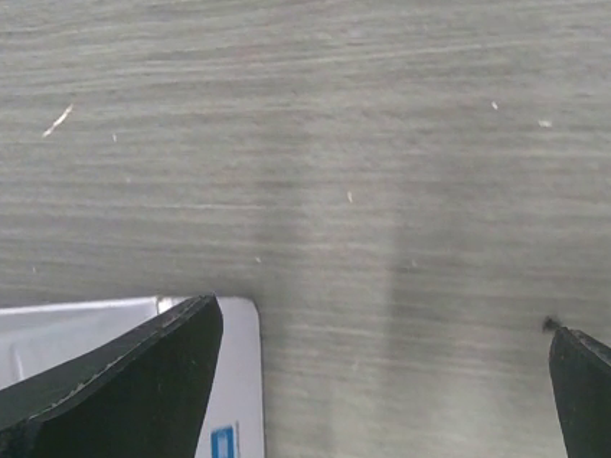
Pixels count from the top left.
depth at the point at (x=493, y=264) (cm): 24
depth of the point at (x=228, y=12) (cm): 31
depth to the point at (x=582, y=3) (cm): 23
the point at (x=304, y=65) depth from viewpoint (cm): 29
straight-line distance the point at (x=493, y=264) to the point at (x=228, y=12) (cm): 18
